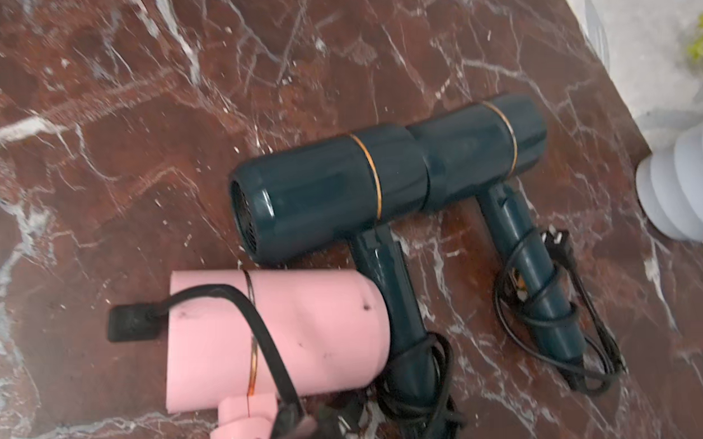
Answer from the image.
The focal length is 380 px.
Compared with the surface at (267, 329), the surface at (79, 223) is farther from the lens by 0.03 metres.
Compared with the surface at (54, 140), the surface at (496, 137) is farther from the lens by 0.07 metres.
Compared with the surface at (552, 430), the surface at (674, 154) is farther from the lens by 0.10 metres.
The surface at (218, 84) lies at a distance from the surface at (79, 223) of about 0.13 metres.
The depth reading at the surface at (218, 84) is 0.27 metres.
